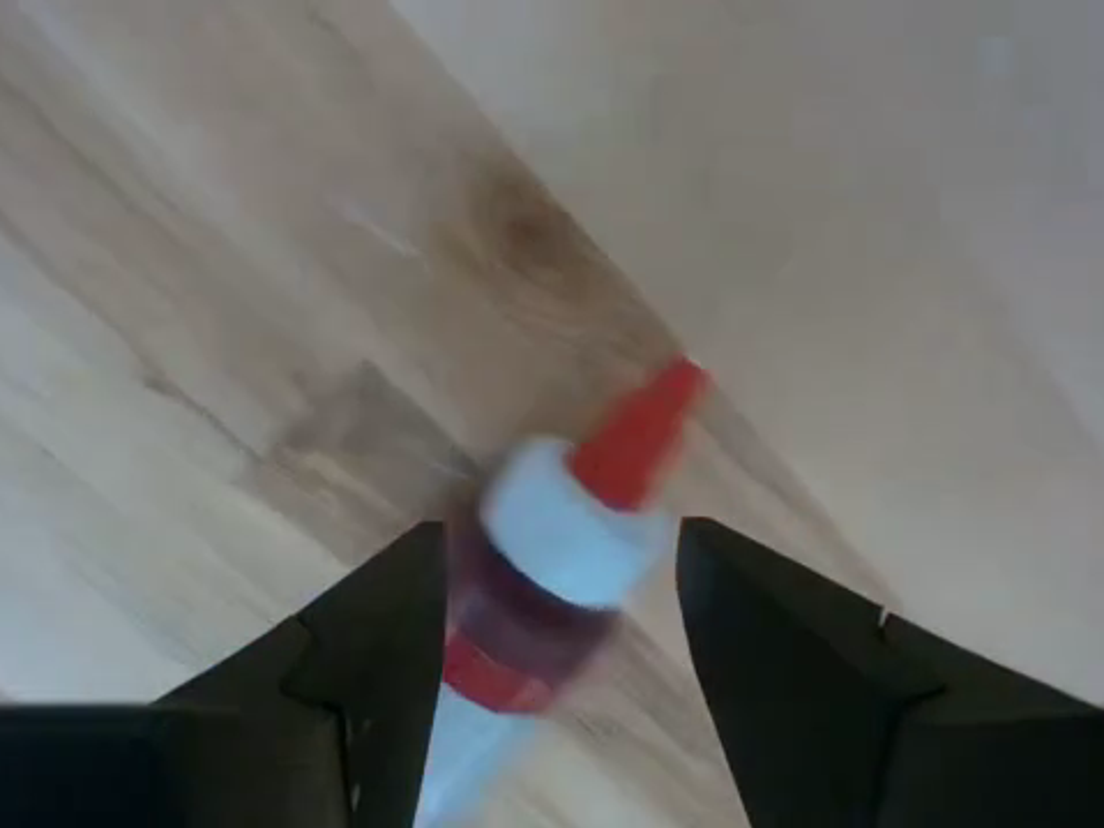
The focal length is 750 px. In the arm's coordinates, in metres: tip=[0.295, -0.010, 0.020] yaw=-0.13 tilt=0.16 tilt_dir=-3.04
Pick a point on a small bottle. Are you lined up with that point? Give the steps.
Small bottle: at (561, 540)
Spot straight below the gripper: (577, 510)
Offset right in the image ≈ -0.002 m
Offset up in the image ≈ -0.005 m
Image right, in the arm's axes = (cos(yaw), sin(yaw)) = (cos(-0.13), sin(-0.13)) = (0.992, -0.130)
Image up, in the arm's axes = (-sin(yaw), cos(yaw)) = (0.130, 0.992)
Move = offset right · image right + offset up · image up = -0.002 · (0.992, -0.130) + (-0.005) · (0.130, 0.992) = (-0.003, -0.005) m
Target = tip + move = (0.295, -0.010) + (-0.003, -0.005) = (0.292, -0.015) m
Length of the move = √((-0.003)² + (-0.005)²) = 0.006 m
Lined up (within 0.02 m)? 0.006 < 0.02, so yes
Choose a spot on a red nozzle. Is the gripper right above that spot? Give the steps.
Red nozzle: at (618, 460)
Spot straight below the gripper: (577, 510)
Offset right in the image ≈ 0.006 m
Offset up in the image ≈ 0.006 m
Image right, in the arm's axes = (cos(yaw), sin(yaw)) = (cos(-0.13), sin(-0.13)) = (0.992, -0.130)
Image up, in the arm's axes = (-sin(yaw), cos(yaw)) = (0.130, 0.992)
Move = offset right · image right + offset up · image up = 0.006 · (0.992, -0.130) + 0.006 · (0.130, 0.992) = (0.007, 0.005) m
Target = tip + move = (0.295, -0.010) + (0.007, 0.005) = (0.302, -0.005) m
Length of the move = √(0.007² + 0.005²) = 0.009 m
Lined up (within 0.02 m)? 0.009 < 0.02, so yes
